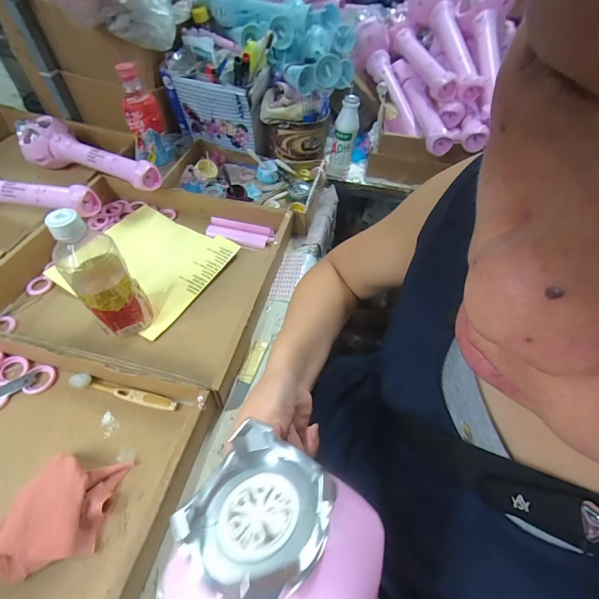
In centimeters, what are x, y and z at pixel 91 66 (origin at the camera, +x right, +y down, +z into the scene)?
(-39.2, -43.8, 61.2)

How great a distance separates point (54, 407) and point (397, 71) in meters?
0.937

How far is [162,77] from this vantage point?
2.061 ft

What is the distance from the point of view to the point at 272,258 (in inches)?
19.97

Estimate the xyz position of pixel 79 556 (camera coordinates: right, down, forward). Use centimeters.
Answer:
(-20.9, 24.4, 30.9)

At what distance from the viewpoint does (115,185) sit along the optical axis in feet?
2.012

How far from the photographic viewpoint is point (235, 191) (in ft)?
2.110

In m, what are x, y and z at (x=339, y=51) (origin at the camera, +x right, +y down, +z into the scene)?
(0.091, -0.568, 0.744)

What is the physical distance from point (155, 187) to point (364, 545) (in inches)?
23.19

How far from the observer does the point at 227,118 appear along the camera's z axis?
0.651 meters

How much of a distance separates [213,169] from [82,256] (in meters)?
0.388

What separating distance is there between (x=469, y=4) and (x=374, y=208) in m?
0.482

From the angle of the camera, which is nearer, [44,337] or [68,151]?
[44,337]

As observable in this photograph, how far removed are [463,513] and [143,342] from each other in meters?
0.412

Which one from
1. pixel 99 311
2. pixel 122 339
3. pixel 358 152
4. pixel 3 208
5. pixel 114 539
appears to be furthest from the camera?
pixel 358 152

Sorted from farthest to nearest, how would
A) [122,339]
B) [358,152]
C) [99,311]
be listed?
[358,152]
[122,339]
[99,311]

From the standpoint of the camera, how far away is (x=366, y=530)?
0.162 metres

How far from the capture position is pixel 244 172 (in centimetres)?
72.9

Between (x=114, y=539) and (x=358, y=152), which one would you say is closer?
(x=114, y=539)

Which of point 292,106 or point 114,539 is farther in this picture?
point 292,106

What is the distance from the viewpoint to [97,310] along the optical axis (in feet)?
1.315

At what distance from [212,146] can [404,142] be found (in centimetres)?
41.5

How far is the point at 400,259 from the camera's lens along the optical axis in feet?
1.039
